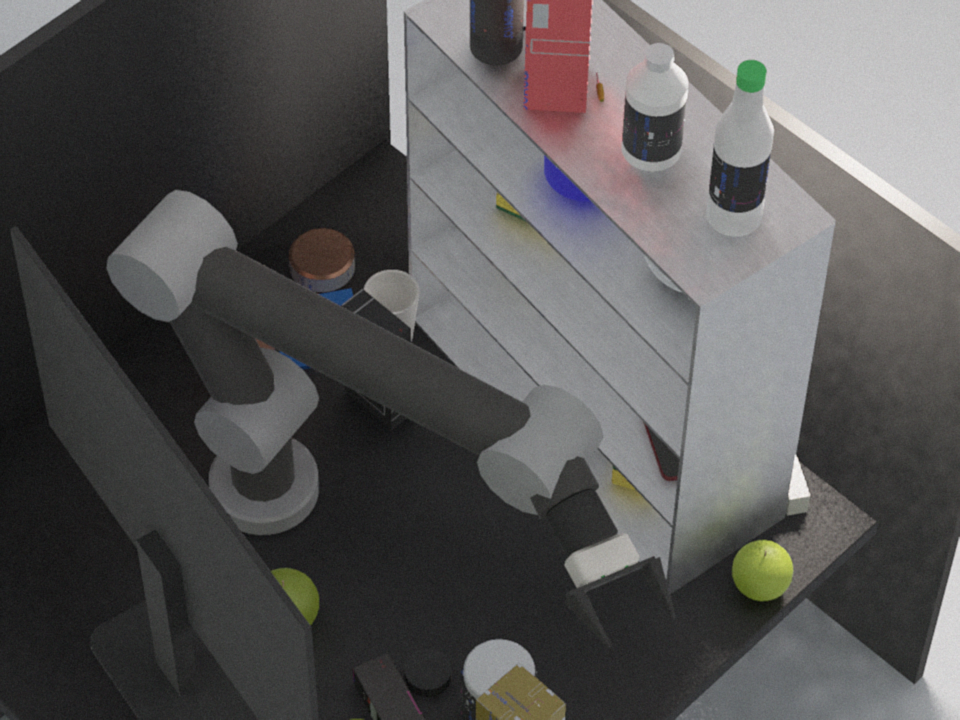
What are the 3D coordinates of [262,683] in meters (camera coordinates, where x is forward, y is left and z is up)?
(3.110, 0.235, -0.349)

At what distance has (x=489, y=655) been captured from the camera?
10.861 feet

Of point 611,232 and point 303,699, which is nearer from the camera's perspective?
point 303,699

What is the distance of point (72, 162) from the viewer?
3.391 m

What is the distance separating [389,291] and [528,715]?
2.368 ft

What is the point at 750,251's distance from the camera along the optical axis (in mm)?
3059

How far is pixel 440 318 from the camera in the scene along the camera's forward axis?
3720 mm

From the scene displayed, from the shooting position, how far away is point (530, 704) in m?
3.168

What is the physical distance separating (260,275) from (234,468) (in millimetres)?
324

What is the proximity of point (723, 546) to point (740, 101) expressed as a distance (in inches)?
29.50

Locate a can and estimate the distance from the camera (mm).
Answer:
[322, 260], 3738 mm

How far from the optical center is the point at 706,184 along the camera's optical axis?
3.112 meters

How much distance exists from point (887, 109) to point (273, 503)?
1656 millimetres

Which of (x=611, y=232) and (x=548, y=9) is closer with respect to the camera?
(x=548, y=9)

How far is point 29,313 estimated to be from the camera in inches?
128.03

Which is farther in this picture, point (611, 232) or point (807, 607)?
point (807, 607)

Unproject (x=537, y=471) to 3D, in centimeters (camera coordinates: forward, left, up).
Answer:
(325.9, -6.5, -12.6)

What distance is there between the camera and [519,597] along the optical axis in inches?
137.05
